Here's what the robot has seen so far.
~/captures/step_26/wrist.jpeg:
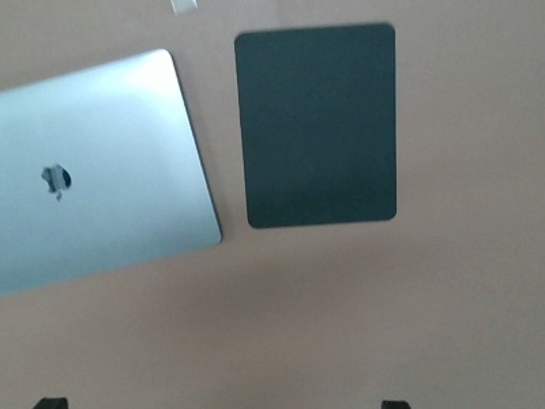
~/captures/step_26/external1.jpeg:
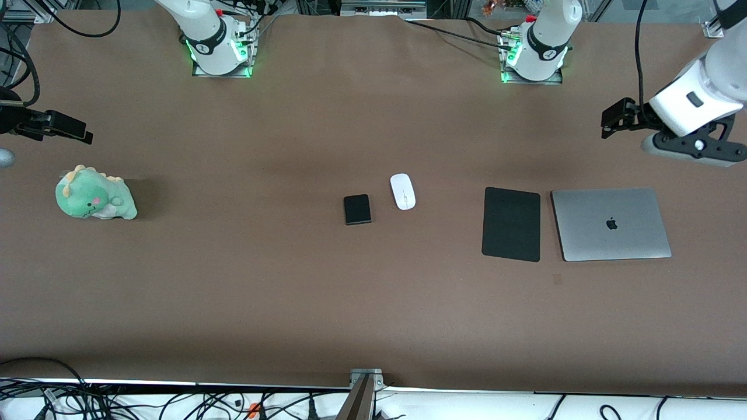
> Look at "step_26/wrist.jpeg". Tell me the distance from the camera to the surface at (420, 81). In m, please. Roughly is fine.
0.55
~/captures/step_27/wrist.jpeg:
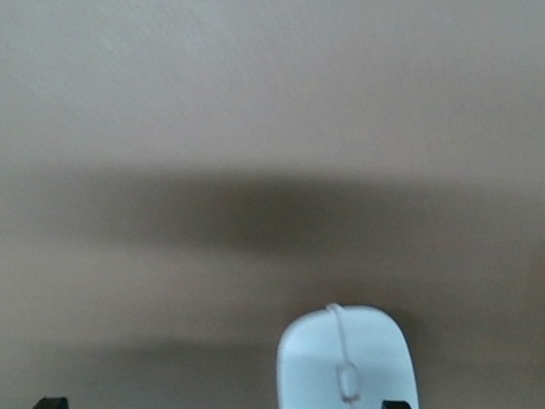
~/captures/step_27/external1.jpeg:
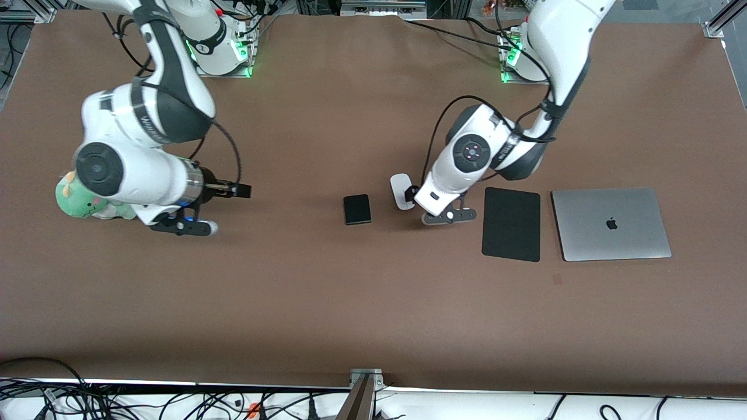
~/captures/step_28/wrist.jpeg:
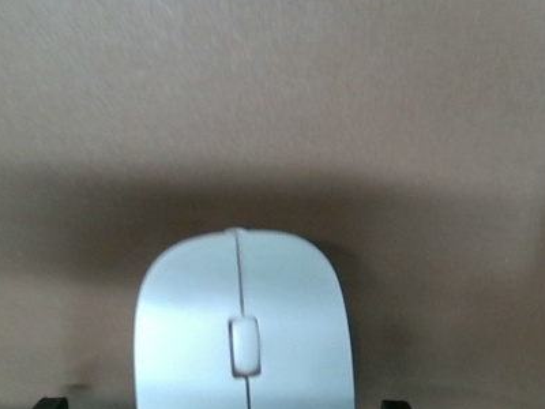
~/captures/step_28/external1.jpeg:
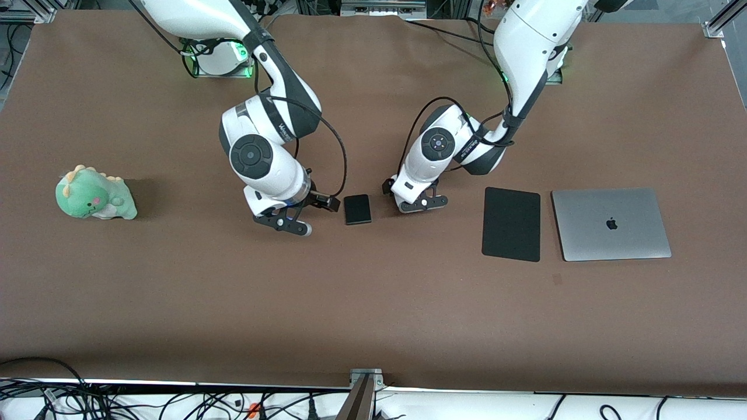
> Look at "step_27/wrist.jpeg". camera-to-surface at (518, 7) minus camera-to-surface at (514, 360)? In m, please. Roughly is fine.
-0.04
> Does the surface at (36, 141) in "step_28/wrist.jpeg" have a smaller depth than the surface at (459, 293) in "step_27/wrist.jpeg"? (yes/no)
Yes
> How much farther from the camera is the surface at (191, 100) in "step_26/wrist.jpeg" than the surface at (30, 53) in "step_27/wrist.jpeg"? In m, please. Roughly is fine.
0.35
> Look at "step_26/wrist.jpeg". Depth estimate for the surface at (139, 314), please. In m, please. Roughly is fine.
0.61
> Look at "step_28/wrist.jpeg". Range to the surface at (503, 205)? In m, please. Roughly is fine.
0.16
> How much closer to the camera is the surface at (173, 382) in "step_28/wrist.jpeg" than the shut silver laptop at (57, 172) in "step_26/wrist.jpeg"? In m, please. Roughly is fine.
0.42
